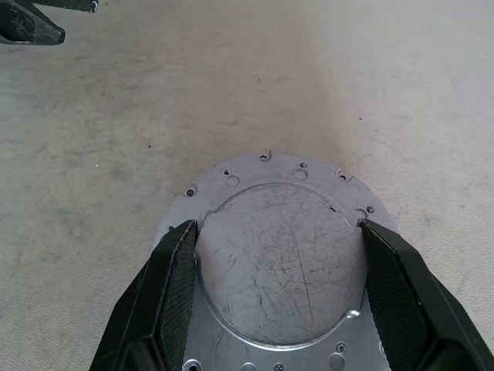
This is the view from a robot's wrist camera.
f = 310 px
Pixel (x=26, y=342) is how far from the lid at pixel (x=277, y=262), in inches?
That's roughly 3.9in.
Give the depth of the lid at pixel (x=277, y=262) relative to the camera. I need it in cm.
Around 9.4cm.
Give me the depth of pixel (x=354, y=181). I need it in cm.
The depth is 11.4cm.
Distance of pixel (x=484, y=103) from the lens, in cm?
17.9cm.
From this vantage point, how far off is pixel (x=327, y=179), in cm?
I'd say 11.3cm.
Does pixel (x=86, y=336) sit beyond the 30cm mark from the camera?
nope
